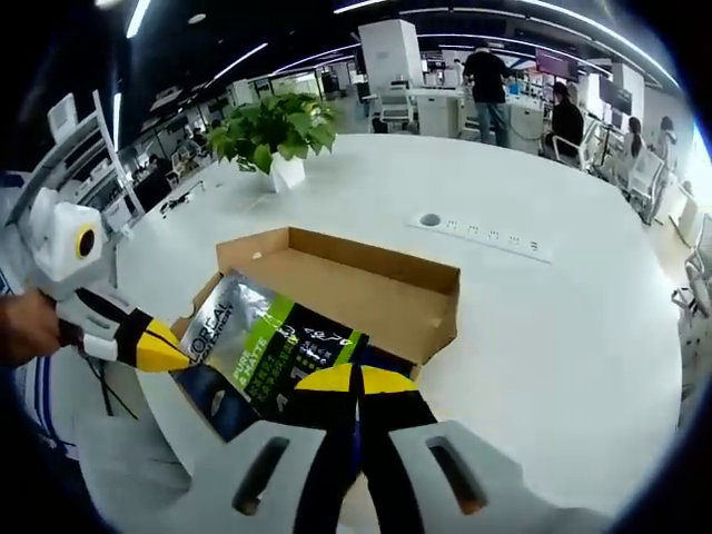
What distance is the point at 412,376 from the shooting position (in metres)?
0.165

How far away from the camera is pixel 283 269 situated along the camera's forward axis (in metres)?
0.329

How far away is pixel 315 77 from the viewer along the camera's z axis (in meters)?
4.722

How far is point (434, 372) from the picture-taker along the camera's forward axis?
0.788ft

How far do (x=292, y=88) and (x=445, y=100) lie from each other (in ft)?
16.107

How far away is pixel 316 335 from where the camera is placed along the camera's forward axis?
0.455 feet

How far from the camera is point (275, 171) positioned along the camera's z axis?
609mm

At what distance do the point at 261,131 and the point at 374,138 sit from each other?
56.5 cm

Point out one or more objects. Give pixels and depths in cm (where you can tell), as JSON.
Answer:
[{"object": "table", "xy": [555, 335]}, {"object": "plant", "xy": [274, 128], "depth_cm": 49.6}, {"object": "box", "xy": [367, 289], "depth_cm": 29.8}, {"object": "pouch", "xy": [267, 346], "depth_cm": 14.0}]

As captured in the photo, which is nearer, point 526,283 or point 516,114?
point 526,283

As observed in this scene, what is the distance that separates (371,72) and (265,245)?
5.635 metres

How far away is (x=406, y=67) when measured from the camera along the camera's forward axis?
11.900ft

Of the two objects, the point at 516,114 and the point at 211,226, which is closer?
the point at 211,226

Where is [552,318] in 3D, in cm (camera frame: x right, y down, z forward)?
(27.9, 8.0, 24.0)

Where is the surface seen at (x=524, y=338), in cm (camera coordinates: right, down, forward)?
(21.9, 9.9, 23.6)

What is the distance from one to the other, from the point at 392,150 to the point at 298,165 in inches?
13.23

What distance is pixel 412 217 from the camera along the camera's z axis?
1.490ft

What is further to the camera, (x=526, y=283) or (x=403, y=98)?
(x=403, y=98)
